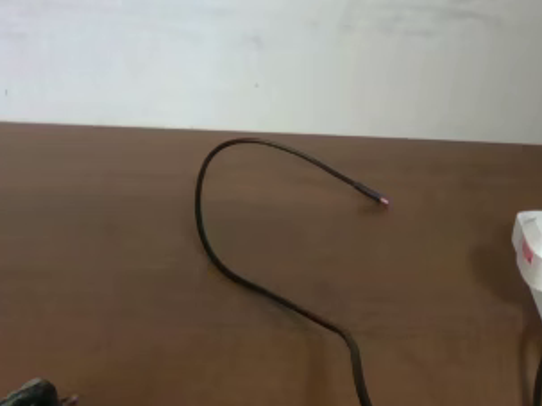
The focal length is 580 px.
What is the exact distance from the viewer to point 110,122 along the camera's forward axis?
2.175 ft

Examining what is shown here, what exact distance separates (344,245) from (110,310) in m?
0.173

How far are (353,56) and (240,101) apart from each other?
0.130 meters

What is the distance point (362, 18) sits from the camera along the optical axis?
57.4 centimetres

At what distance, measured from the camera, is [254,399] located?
31.7cm

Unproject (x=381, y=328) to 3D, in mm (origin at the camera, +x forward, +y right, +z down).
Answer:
(363, 71, 80)

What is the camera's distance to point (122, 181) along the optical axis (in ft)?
1.784

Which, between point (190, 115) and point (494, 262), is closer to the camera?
point (494, 262)

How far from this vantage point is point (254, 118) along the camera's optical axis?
0.641m

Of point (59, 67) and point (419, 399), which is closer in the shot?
point (419, 399)

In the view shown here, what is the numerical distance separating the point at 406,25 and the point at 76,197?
35.2 centimetres

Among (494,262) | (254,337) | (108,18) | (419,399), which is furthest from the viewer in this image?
(108,18)

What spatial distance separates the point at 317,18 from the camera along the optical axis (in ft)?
1.902

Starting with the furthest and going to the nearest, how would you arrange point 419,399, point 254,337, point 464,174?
point 464,174
point 254,337
point 419,399

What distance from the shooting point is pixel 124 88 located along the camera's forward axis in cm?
64.2

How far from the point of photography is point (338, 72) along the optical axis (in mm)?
603

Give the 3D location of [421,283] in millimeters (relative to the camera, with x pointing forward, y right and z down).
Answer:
(401, 107, 57)

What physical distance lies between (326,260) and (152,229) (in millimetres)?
141

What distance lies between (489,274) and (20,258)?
339mm

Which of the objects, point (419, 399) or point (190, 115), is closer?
point (419, 399)

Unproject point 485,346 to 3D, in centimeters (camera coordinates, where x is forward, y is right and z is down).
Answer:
(34.5, 13.3, 8.9)

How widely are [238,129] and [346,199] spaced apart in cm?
18.8

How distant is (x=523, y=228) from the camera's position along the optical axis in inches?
14.71
